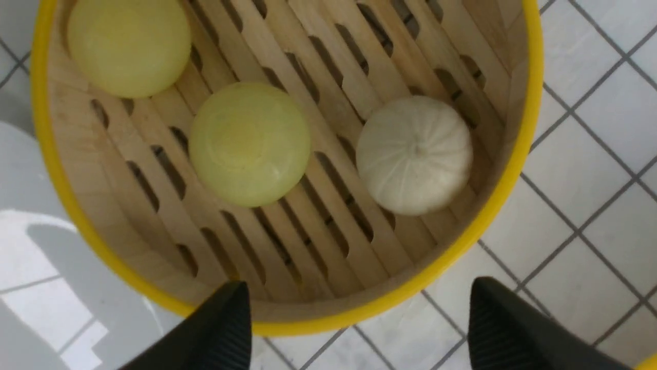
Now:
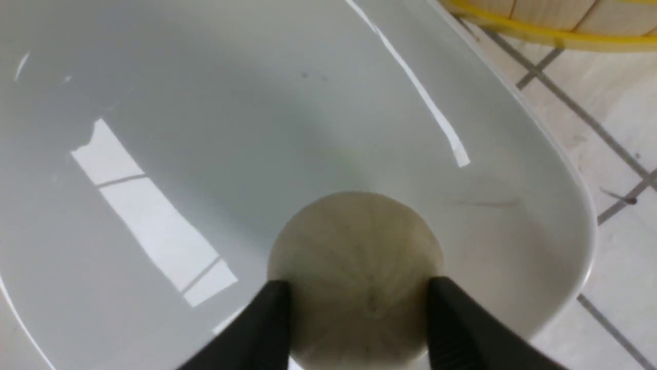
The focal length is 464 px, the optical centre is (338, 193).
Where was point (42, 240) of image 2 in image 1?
out of view
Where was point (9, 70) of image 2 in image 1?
out of view
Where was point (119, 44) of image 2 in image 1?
out of view
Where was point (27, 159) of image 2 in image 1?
out of view
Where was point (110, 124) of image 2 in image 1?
out of view
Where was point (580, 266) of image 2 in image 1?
out of view
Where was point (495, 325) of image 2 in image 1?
on the gripper
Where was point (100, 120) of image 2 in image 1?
out of view
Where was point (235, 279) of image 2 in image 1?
out of view
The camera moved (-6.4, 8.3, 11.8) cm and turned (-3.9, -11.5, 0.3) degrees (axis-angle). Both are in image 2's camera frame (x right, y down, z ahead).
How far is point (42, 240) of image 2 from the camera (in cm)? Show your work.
Same point in image 1: out of view, so can't triangulate
Depth by eye: about 22.8 cm
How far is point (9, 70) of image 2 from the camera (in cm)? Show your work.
Same point in image 1: out of view, so can't triangulate
Depth by eye: about 22.4 cm
